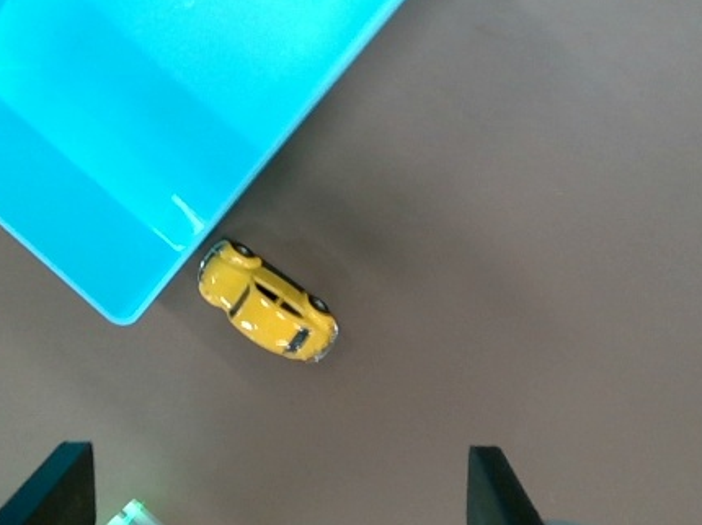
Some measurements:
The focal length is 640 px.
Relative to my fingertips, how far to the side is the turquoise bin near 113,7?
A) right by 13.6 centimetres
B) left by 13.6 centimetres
B) left by 13.6 centimetres
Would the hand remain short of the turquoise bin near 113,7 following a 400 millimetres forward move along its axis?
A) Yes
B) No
B) No
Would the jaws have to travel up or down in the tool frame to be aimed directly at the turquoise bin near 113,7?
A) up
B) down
A) up
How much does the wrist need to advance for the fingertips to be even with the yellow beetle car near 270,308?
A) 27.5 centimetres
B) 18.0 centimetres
A) 27.5 centimetres
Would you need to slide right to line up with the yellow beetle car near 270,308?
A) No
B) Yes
A) No
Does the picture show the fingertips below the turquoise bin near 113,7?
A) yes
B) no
A) yes
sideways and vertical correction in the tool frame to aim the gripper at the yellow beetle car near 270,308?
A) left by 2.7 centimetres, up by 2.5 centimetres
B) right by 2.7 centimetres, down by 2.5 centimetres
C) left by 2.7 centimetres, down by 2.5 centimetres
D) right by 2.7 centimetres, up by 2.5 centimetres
C) left by 2.7 centimetres, down by 2.5 centimetres
